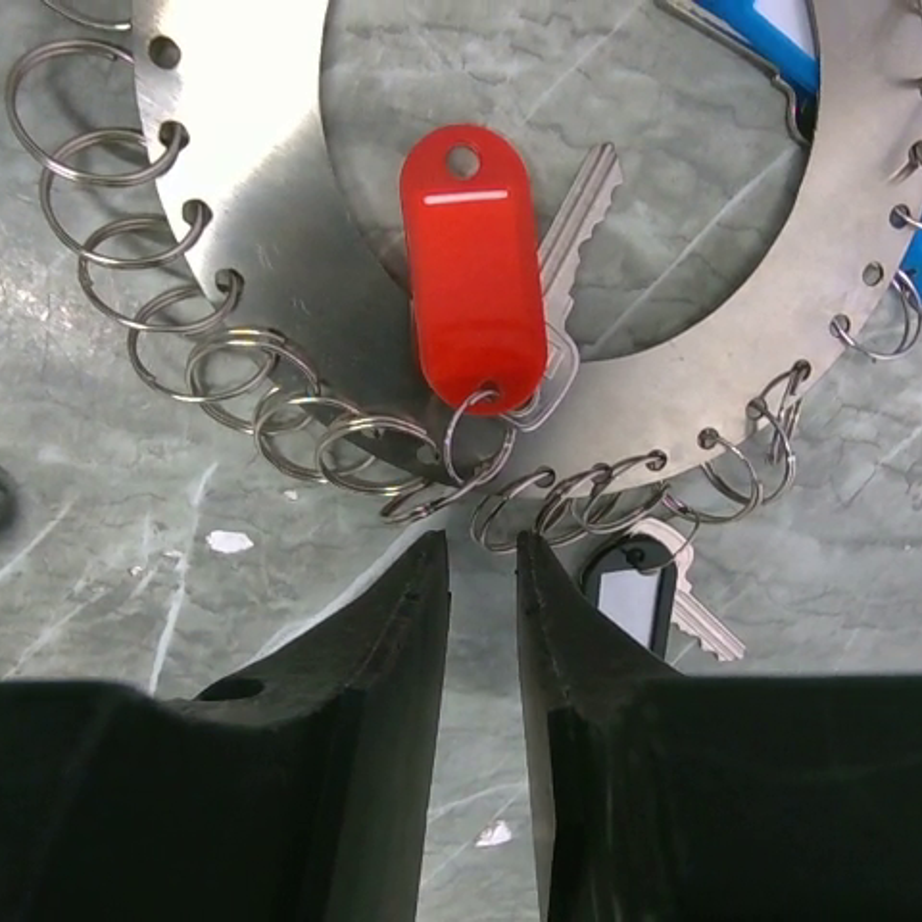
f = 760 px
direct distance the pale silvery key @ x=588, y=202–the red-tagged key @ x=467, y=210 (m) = 0.026
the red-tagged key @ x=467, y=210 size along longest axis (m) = 0.049
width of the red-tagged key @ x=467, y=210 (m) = 0.021
